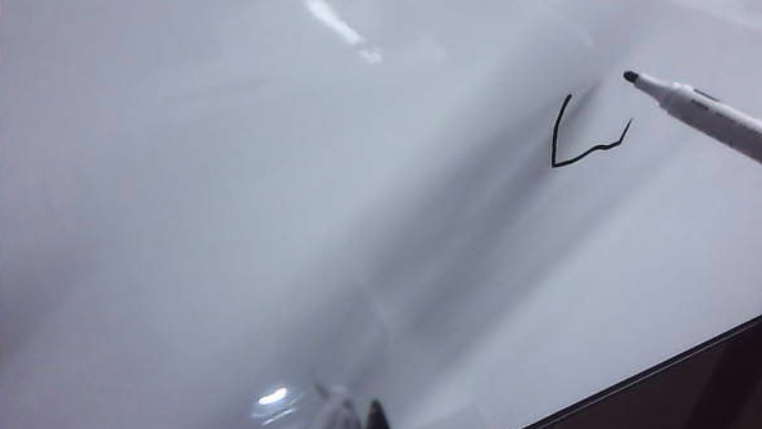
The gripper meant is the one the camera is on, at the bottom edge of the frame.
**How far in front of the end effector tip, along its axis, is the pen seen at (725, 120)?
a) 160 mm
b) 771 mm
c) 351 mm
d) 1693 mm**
a)

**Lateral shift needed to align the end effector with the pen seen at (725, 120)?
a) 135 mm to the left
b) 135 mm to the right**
b)

